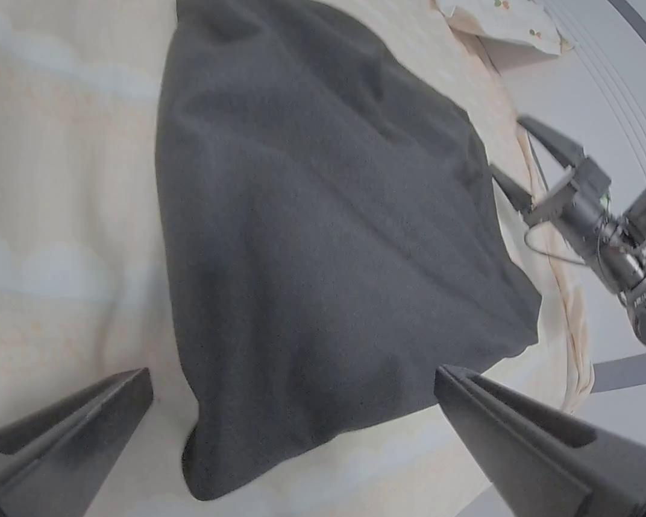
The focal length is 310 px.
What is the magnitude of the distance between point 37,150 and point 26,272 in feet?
0.13

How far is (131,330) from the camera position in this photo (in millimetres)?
81

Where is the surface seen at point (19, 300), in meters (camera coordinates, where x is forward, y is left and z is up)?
(0.060, 0.079, -0.014)

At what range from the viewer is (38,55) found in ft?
0.23

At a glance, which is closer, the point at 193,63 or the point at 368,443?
the point at 193,63

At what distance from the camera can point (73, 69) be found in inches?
3.08

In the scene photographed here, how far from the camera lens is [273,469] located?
99mm

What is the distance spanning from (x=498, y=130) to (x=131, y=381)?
0.67 meters

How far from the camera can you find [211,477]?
0.268 ft

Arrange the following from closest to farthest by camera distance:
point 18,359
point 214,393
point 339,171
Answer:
1. point 18,359
2. point 214,393
3. point 339,171

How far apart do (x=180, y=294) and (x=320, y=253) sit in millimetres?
48

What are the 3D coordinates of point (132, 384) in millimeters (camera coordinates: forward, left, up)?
(71, 49, -34)

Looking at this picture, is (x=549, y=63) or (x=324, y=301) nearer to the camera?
(x=324, y=301)

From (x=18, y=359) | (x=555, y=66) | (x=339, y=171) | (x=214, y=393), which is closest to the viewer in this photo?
(x=18, y=359)

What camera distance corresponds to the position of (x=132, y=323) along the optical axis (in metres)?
0.08

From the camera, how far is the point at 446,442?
0.17 m

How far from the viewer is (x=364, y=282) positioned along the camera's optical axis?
0.401 ft

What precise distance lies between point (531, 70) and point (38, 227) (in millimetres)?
999

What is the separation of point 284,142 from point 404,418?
14.2 centimetres

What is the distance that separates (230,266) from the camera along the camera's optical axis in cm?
9.8

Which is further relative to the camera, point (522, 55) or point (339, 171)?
point (522, 55)

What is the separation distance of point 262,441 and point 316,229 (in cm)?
7.4

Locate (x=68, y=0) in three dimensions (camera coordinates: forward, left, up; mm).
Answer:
(76, 103, 104)
